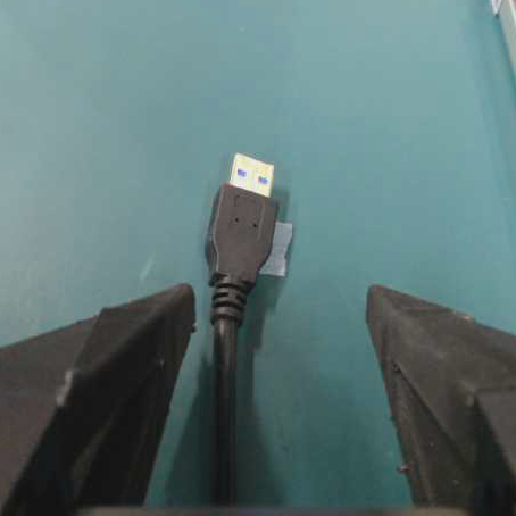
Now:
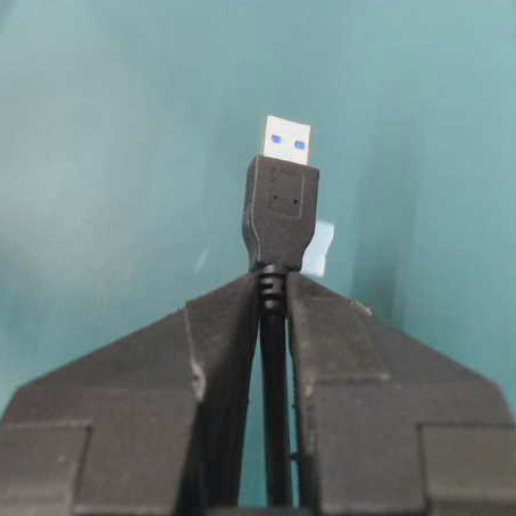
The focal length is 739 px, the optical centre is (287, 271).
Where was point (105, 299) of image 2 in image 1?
[34, 319]
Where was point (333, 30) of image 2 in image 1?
[274, 36]
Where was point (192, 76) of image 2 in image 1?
[126, 86]
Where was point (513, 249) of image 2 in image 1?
[488, 237]
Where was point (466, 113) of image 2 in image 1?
[422, 106]
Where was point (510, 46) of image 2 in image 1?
[459, 42]
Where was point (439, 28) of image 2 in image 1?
[384, 30]
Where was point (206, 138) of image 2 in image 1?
[144, 145]
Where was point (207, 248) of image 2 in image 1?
[151, 256]
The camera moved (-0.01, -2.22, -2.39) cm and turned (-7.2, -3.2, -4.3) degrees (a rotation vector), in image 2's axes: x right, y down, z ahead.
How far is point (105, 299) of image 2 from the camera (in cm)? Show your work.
Match in image 1: (34, 319)
Lens distortion: small
With the camera's turn undone = (34, 319) rotated by (7.2, 3.2, 4.3) degrees = (80, 209)
Disparity in y = 209 − 299 = -90 px
Pixels from centre = 209 − 271 = -62 px
Depth = (focal length × move down − pixels from centre × move ahead) / disparity = (739 × (-2.22) − (-62) × (-2.39)) / (-90) = (-1640.58 − 148.18) / (-90) = -1788.76 / (-90) = 19.9 cm
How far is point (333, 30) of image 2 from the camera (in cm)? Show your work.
Match in image 1: (274, 36)
Lens distortion: small
With the camera's turn undone = (274, 36) rotated by (7.2, 3.2, 4.3) degrees = (338, -70)
Disparity in y = -70 − 30 = -100 px
Pixels from centre = -70 − 271 = -341 px
Depth = (focal length × move down − pixels from centre × move ahead) / disparity = (739 × (-2.22) − (-341) × (-2.39)) / (-100) = (-1640.58 − 814.99) / (-100) = -2455.57 / (-100) = 24.6 cm
